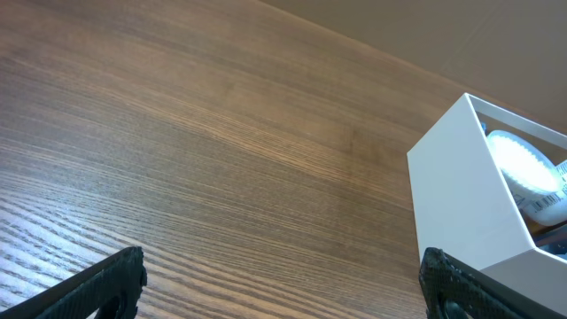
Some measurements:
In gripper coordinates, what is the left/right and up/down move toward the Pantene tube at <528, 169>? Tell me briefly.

Move 24.4 centimeters to the right and 6.1 centimeters down.

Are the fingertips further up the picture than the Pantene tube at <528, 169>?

No.

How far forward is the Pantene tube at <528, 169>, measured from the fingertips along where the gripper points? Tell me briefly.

About 18.1 centimeters, forward only.

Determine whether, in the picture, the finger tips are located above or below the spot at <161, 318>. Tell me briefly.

The finger tips appear above the spot at <161, 318> in the picture.

